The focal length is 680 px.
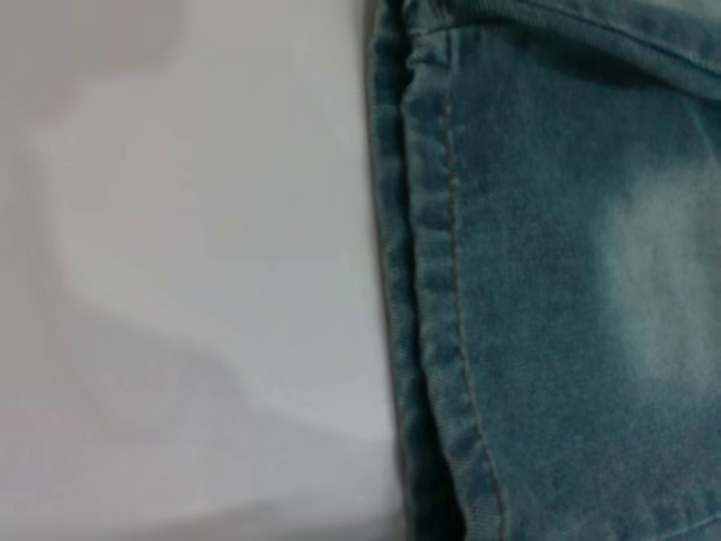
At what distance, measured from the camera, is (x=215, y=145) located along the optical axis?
160 mm

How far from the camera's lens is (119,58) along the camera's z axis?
0.148m

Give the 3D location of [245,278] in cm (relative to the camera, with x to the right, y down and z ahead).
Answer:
(-2.5, 0.1, 16.1)

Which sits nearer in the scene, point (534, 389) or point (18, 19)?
point (18, 19)

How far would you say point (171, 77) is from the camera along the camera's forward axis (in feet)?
0.508

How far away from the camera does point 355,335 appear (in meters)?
0.179

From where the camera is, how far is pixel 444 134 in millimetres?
195

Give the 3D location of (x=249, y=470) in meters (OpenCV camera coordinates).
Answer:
(-0.024, 0.045, 0.159)

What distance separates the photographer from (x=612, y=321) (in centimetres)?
24.0

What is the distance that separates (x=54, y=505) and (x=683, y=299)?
0.764 feet

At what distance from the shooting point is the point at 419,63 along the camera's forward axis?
0.186m

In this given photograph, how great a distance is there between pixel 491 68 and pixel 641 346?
0.379ft

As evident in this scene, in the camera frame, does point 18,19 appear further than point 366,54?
No

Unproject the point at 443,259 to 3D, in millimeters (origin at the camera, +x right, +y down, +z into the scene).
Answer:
(26, -4, 194)

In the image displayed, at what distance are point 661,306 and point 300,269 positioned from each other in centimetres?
15.8

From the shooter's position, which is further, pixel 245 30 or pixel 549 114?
pixel 549 114

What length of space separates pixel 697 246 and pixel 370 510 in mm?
183

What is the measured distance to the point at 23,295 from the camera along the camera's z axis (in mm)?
134

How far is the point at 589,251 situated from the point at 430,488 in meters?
0.100

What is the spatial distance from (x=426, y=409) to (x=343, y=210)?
60mm

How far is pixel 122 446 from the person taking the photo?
0.468 ft
